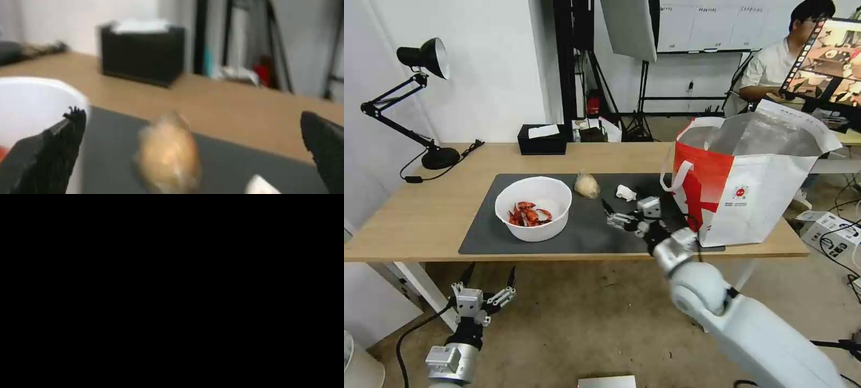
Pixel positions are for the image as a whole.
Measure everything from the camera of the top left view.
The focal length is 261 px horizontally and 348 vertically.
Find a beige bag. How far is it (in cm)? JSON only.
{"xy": [167, 157], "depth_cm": 34.3}
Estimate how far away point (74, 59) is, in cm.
77.7
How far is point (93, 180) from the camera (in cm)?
36.8
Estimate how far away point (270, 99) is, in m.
0.620
